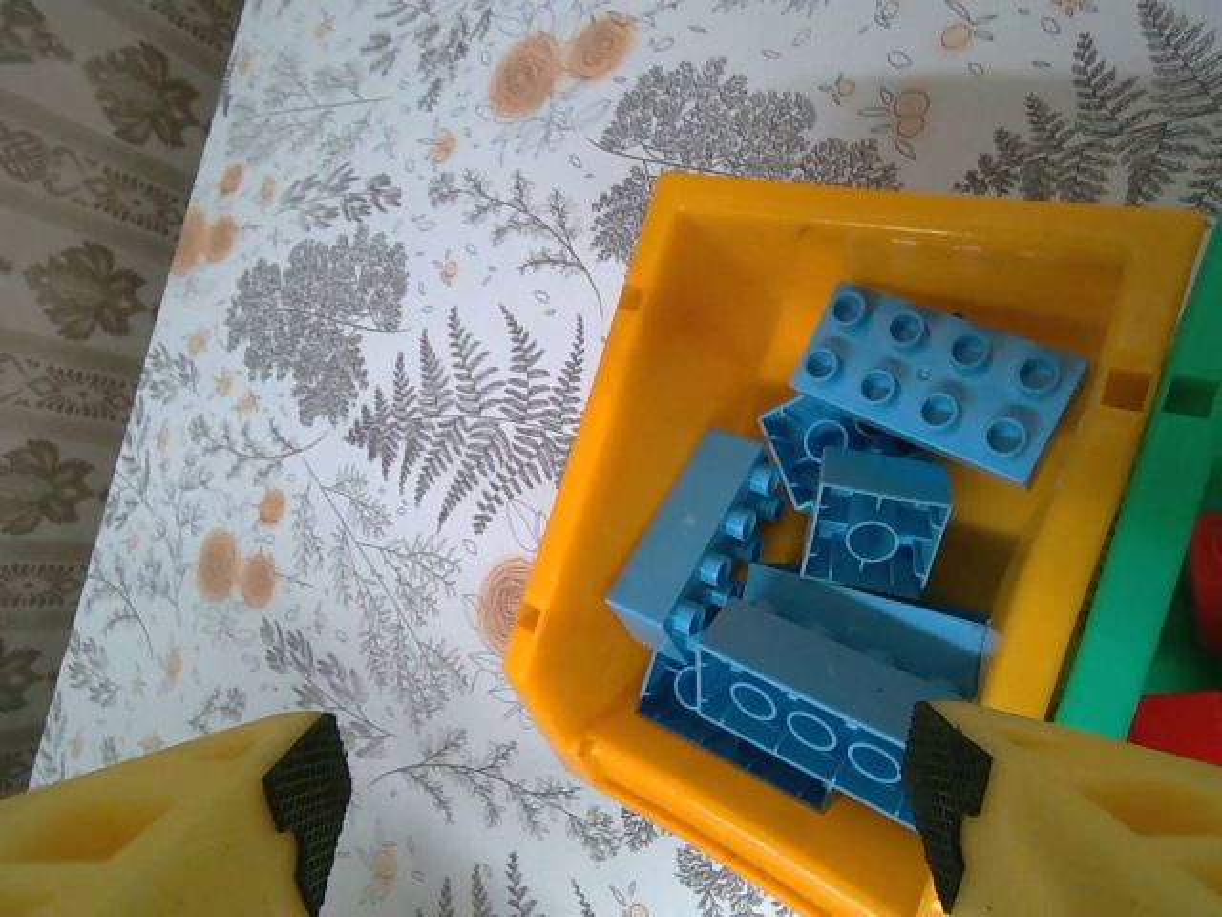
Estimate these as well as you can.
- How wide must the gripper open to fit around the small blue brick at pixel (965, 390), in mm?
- I'd estimate 31 mm.
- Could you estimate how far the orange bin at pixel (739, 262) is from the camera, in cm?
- 20.9 cm from the camera.
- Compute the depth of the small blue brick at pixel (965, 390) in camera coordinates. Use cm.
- Maybe 17.8 cm.
